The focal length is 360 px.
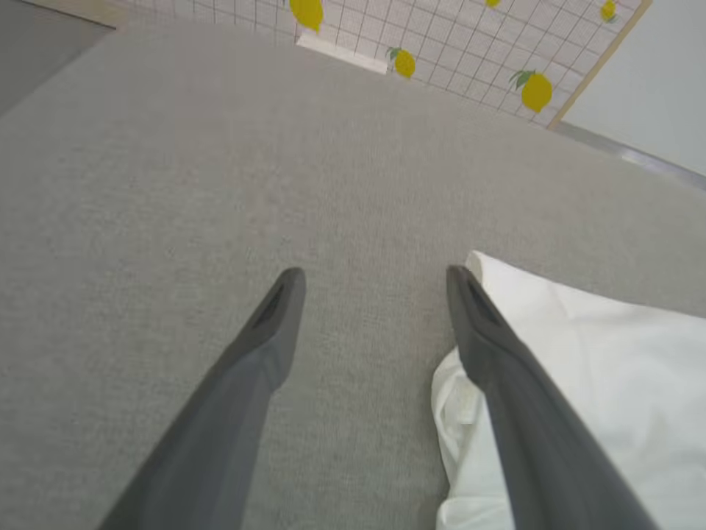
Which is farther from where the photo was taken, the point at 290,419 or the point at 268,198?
the point at 268,198

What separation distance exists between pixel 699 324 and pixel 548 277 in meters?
0.141

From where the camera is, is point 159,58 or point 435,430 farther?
point 159,58

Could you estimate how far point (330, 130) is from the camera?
0.314 m

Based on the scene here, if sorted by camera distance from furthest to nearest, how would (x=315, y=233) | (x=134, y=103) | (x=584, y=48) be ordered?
(x=584, y=48) > (x=134, y=103) > (x=315, y=233)

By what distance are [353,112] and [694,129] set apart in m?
1.235

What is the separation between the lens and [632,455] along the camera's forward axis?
214 mm

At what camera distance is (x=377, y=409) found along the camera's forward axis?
0.659 ft

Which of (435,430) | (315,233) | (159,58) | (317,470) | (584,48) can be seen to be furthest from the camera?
(584,48)

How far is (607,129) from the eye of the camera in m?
1.045

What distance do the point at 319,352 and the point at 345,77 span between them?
29.6cm

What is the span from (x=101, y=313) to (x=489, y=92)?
918mm

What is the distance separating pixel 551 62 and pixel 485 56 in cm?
14.8

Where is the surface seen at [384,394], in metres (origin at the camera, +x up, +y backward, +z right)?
(-0.073, -0.205, 0.018)

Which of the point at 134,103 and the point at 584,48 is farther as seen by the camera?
the point at 584,48

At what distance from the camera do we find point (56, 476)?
0.510 ft

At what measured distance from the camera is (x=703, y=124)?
0.977 m

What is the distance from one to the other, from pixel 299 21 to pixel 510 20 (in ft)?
1.502

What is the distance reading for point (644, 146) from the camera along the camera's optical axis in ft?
3.490

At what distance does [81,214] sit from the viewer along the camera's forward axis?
0.718 ft

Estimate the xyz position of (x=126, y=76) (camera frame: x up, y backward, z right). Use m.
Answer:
(0.161, -0.300, -0.193)

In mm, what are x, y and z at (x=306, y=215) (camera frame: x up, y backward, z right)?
(36, -256, -33)

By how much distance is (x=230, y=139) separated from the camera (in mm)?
279
